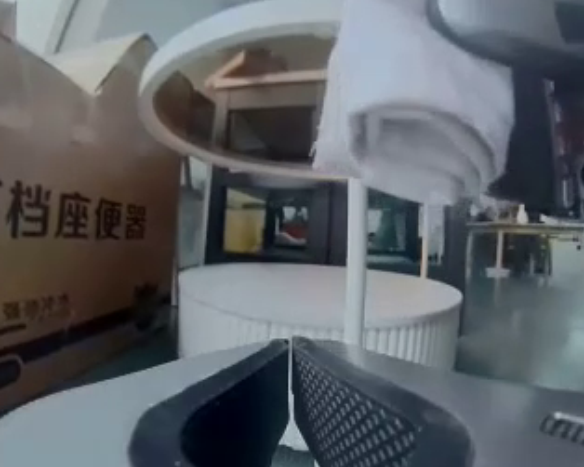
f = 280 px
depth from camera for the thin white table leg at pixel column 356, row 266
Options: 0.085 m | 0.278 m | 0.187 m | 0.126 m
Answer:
0.187 m
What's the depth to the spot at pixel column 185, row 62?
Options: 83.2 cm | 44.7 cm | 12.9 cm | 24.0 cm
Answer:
24.0 cm
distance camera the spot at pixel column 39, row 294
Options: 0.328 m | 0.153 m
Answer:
0.328 m
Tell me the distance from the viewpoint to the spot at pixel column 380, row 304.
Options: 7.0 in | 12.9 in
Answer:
12.9 in
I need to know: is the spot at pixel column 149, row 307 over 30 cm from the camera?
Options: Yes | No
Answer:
Yes
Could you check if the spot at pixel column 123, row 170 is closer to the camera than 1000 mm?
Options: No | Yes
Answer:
Yes
